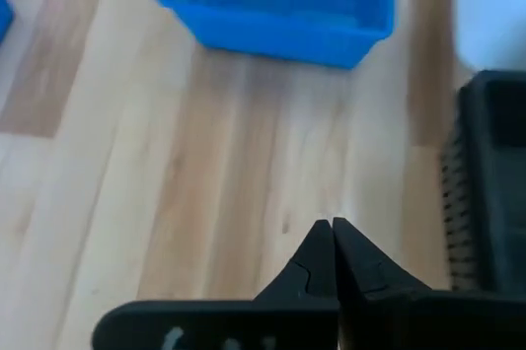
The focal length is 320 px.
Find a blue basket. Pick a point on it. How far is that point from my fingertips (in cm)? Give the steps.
Where the fingertips would meet: pixel (325, 233), depth ≈ 10.9 cm
Blue basket: pixel (315, 31), depth ≈ 20.7 cm
Ahead = object depth - fingertip depth = 20.7 - 10.9 = 9.8 cm
Right of the fingertips ≈ 0.3 cm
Down from the fingertips ≈ -11.5 cm
Straight-line distance = √(ahead² + right² + down²) = √(9.8² + 0.3² + (-11.5)²) = 15.1 cm
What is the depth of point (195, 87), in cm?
25.1
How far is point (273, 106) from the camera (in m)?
0.25
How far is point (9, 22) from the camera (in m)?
0.26
